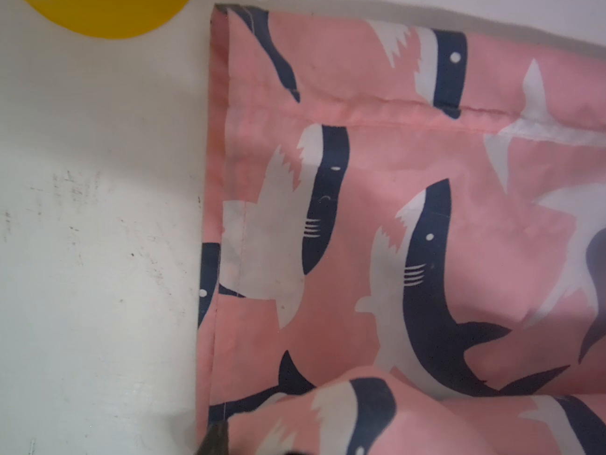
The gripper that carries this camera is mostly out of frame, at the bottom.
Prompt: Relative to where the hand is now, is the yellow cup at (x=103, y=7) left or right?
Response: Left.

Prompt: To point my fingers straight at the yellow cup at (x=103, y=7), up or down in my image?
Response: Up.

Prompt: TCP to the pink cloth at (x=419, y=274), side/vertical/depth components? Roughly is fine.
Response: Right 9 centimetres, up 0 centimetres and forward 8 centimetres.

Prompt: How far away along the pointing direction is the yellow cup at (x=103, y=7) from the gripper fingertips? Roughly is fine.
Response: Approx. 9 centimetres.

